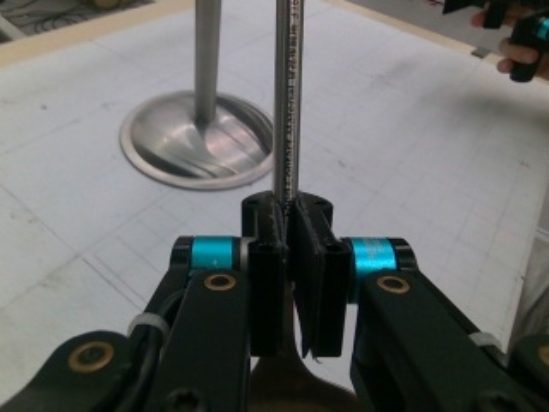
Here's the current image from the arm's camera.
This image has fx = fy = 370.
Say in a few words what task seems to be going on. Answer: gripping a metal utensil by its handle
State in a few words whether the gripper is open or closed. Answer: closed on a thin metal handle
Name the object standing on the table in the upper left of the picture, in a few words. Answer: a metal stand with a round base
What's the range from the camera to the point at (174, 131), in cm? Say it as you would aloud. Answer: thirty-three centimetres
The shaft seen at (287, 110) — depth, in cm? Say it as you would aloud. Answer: ten centimetres
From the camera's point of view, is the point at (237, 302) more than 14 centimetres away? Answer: no
